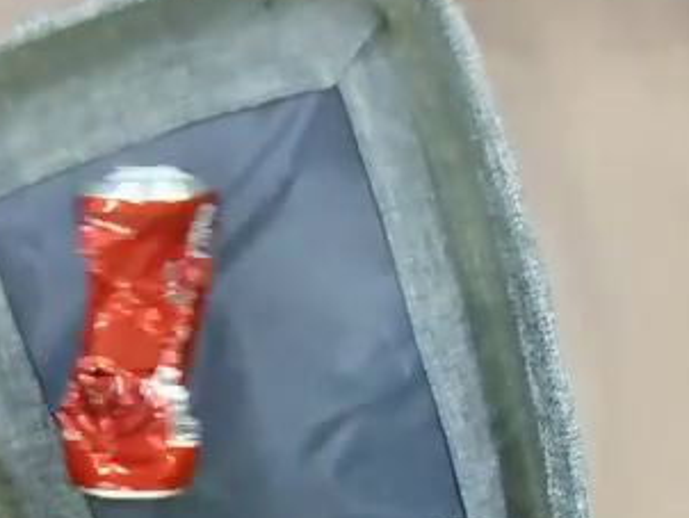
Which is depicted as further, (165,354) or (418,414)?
(418,414)

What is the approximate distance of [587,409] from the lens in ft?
1.280

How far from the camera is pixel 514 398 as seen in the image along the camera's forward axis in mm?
329

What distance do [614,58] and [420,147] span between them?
0.119 metres

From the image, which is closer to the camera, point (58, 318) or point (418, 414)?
point (58, 318)

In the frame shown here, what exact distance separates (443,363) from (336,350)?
4.8 cm

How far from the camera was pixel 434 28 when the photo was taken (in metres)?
0.286

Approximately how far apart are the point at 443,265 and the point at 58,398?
0.171 m

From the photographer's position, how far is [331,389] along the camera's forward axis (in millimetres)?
350

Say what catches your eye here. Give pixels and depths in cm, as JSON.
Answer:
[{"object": "red can", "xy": [138, 334], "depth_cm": 29.3}]

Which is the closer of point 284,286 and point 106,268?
point 106,268

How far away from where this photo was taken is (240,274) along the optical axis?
0.339 meters

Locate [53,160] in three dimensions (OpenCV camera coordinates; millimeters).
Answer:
(-115, -42, 319)

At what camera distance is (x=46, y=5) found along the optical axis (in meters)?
0.325

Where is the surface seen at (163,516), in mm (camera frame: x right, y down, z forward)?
(-76, 110, 336)

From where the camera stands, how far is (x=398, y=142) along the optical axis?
34.4 centimetres

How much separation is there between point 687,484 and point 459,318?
0.562 ft

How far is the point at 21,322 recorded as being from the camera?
0.321 meters
